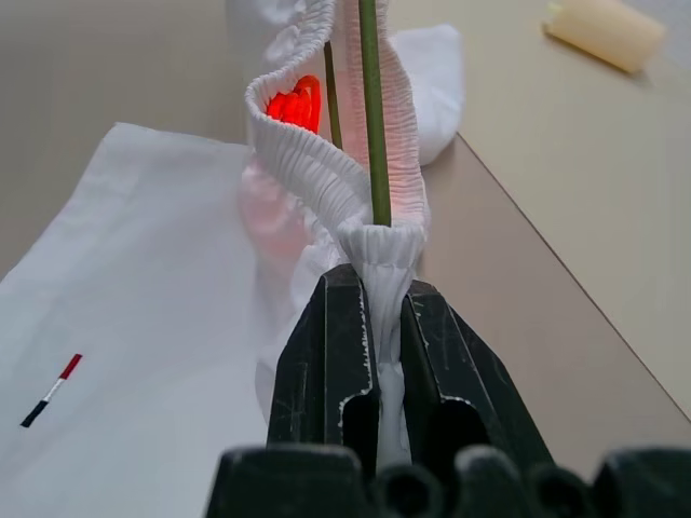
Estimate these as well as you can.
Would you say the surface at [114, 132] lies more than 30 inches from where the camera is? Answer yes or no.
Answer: no
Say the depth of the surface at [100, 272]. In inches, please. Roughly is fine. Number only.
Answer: 10
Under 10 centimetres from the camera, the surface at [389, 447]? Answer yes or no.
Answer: yes
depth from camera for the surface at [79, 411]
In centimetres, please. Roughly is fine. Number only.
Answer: 20
